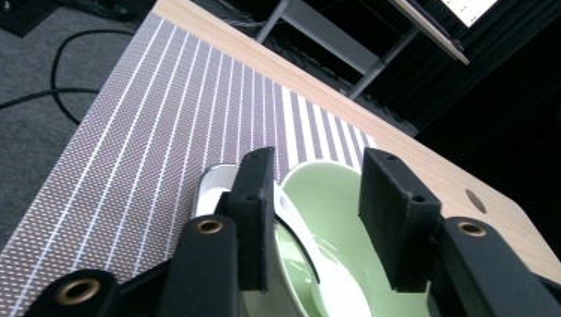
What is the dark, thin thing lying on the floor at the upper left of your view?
It's a black cable.
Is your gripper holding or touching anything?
My gripper seems to have a white, curved object against its left finger, but I can't tell for sure whether it's gripped.
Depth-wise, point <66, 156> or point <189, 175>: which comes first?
point <66, 156>
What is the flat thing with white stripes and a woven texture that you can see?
It's a striped woven placemat or mat covering part of the table.
